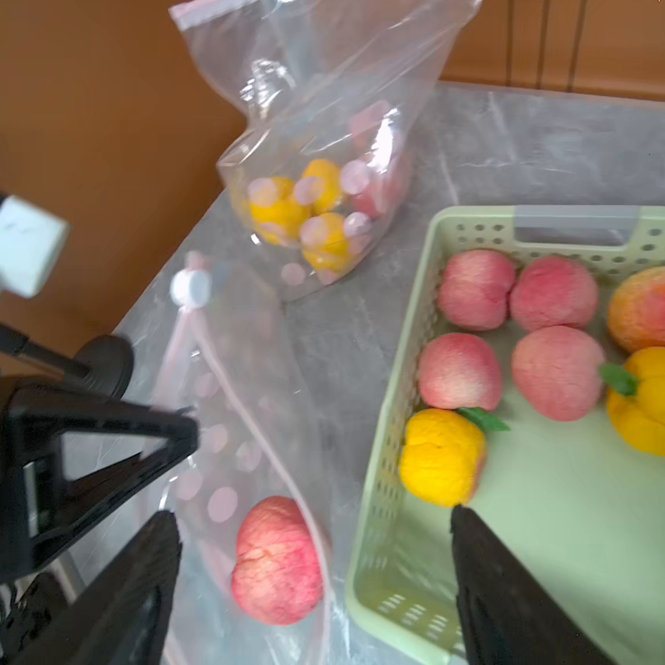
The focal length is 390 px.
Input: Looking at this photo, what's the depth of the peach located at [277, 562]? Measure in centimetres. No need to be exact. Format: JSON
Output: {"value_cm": 21}
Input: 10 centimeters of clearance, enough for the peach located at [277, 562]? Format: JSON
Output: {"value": true}
